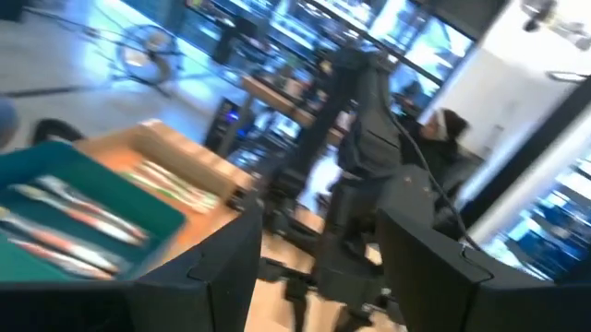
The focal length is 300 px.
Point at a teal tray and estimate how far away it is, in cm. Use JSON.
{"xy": [54, 160], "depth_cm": 48.5}
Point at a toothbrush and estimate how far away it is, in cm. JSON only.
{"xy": [50, 181], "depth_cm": 47.5}
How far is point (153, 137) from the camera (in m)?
0.690
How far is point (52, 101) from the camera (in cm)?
209.5
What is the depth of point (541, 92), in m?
3.649
